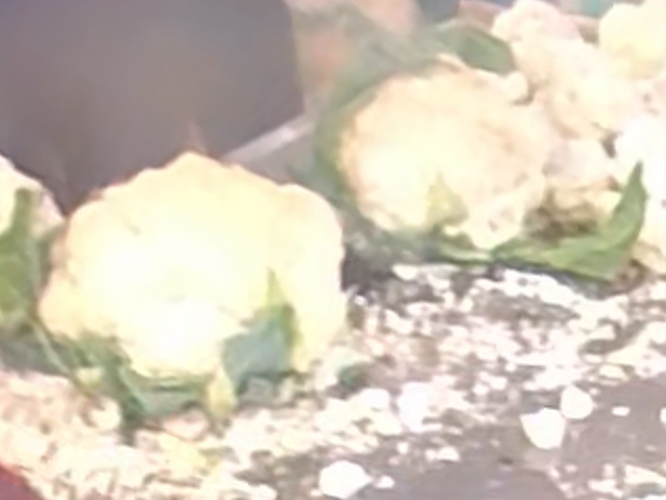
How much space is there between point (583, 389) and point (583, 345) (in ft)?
0.208

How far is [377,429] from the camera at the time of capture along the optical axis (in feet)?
2.740

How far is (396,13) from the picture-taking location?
185.0 cm

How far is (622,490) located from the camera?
2.536 ft

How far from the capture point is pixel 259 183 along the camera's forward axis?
0.829m

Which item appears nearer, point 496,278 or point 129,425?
point 129,425

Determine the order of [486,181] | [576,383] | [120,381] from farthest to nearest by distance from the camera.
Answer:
[486,181]
[576,383]
[120,381]

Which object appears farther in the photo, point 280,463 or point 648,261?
point 648,261

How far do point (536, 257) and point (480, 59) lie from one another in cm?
17.1

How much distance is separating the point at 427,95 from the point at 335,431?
0.310 metres

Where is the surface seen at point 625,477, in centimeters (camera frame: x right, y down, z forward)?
(18.7, 14.6, 78.8)

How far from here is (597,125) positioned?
1153 millimetres

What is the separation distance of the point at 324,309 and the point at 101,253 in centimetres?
15.0

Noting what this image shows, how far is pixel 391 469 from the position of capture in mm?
797

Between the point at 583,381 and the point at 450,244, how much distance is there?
0.181m

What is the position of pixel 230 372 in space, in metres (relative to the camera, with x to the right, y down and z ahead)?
(-0.063, 0.076, 0.780)

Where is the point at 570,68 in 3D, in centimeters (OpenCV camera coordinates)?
(25.6, -19.5, 135.4)

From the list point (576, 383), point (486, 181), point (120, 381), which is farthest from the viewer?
point (486, 181)

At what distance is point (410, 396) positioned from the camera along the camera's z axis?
864 mm

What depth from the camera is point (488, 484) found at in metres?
0.781

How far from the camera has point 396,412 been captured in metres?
0.849

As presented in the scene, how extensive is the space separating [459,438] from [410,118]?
28.2 cm
